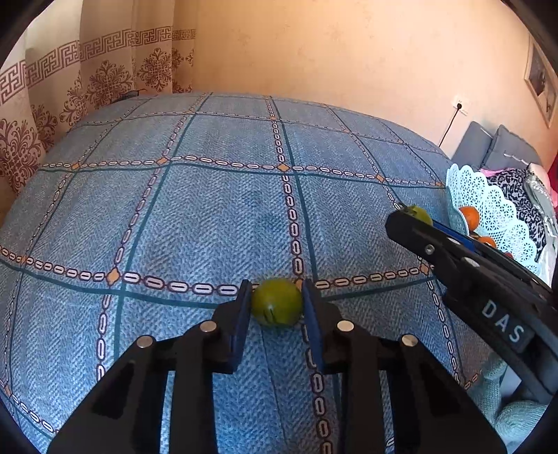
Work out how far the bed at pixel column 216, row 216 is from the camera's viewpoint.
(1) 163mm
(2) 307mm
(1)
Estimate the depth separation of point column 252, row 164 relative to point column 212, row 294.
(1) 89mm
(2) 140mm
(1)
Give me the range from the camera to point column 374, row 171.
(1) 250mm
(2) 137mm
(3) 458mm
(1)
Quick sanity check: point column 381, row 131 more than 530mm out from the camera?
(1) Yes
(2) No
(2)
